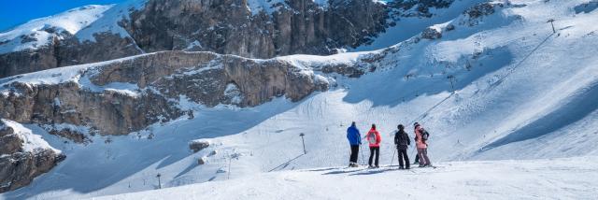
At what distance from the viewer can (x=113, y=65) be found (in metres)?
52.3

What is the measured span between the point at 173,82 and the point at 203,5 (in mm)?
23667

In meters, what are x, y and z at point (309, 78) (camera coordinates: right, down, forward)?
(1.11, -2.28, 50.88)

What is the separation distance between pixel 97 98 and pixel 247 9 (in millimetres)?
28716

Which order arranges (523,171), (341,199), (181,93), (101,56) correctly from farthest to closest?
(101,56)
(181,93)
(523,171)
(341,199)

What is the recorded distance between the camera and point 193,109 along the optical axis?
49.6m

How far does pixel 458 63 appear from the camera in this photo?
45750 millimetres

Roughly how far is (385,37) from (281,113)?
113ft

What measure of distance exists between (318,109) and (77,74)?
84.7ft

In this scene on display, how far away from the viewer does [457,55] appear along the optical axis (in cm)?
4703

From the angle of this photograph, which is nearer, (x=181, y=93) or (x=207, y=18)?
(x=181, y=93)

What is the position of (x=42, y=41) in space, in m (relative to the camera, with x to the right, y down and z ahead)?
(-35.64, -8.12, 68.19)

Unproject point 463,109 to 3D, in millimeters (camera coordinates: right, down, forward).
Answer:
(12048, 717, 35844)

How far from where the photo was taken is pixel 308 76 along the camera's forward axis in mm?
51062

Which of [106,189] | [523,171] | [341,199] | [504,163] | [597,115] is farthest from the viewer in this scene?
[106,189]

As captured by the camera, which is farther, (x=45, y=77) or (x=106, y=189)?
(x=45, y=77)

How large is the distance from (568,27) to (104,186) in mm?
41457

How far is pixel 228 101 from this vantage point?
167ft

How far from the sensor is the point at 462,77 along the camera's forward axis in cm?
4306

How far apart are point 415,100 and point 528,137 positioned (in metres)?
20.1

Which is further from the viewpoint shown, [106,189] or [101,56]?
[101,56]

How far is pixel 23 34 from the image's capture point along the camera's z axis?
70.7m

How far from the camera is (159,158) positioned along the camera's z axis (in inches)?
1646
